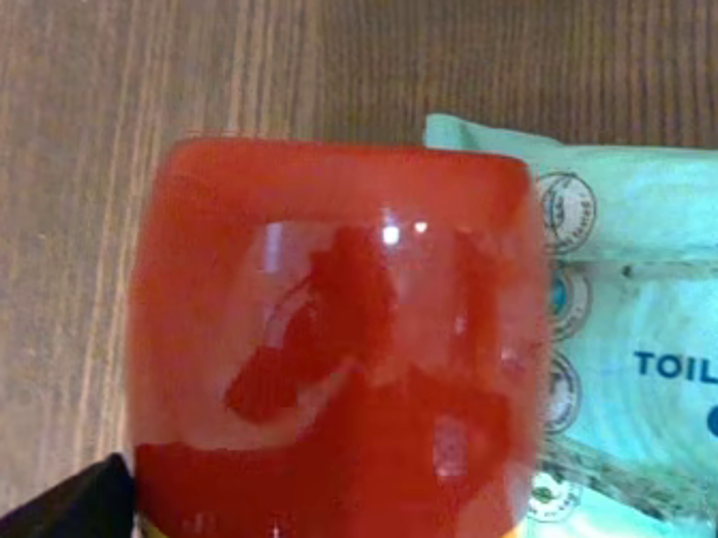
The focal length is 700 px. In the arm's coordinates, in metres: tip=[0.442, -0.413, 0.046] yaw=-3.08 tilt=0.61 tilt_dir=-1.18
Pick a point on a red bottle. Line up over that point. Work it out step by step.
Red bottle: at (339, 316)
Going straight down, the gripper lands at: (425, 497)
Offset right in the image ≈ -0.006 m
Offset up in the image ≈ 0.024 m
Image right, in the arm's axes = (cos(yaw), sin(yaw)) = (cos(-3.08), sin(-3.08)) = (-0.998, -0.062)
Image up, in the arm's axes = (-sin(yaw), cos(yaw)) = (0.062, -0.998)
Move = offset right × image right + offset up × image up = -0.006 × (-0.998, -0.062) + 0.024 × (0.062, -0.998) = (0.007, -0.024) m
Target = tip + move = (0.442, -0.413) + (0.007, -0.024) = (0.449, -0.437) m
Distance to move = √(0.007² + (-0.024)²) = 0.025 m
Already lined up (within 0.02 m)? 0.025 ≥ 0.02, so no
